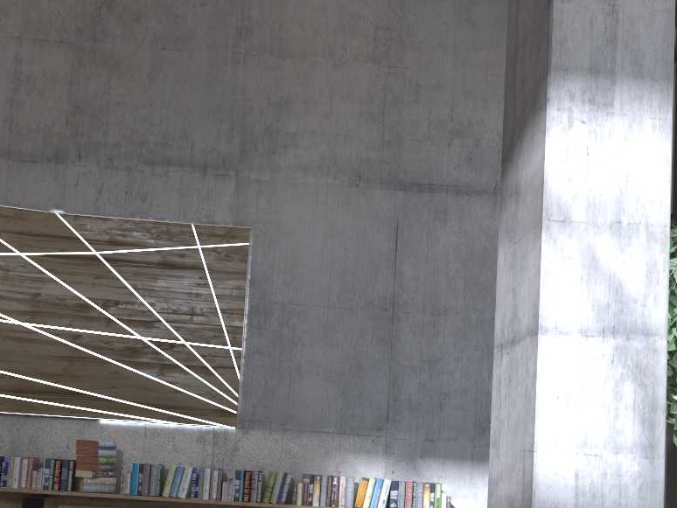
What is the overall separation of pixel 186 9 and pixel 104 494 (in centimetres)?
376

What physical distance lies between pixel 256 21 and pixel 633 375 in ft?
15.6

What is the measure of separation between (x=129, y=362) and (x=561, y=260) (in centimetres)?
387

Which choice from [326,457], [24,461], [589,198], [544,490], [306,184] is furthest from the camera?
[306,184]

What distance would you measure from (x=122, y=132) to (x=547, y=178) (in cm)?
425

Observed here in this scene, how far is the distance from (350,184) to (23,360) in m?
2.78

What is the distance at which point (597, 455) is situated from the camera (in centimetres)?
232

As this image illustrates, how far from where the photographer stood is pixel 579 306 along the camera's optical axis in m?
2.43

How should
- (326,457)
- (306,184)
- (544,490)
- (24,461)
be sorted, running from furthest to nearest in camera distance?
(306,184), (326,457), (24,461), (544,490)

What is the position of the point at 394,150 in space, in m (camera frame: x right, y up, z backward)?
(0.43, 0.78, -6.17)

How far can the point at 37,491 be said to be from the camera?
502 centimetres

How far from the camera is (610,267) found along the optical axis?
247cm

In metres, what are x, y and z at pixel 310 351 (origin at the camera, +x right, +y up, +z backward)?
(-0.21, -0.73, -5.73)

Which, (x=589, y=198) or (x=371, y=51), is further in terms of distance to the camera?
(x=371, y=51)

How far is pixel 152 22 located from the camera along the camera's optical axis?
20.5 ft

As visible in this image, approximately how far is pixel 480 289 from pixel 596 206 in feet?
11.4

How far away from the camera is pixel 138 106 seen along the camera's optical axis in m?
6.08

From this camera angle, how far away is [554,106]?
259 centimetres

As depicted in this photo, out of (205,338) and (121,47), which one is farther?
(121,47)

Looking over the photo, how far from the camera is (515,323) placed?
265 centimetres

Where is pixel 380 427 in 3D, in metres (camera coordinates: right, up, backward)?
(0.32, -1.29, -5.64)

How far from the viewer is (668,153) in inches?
102

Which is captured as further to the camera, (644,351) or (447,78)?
(447,78)
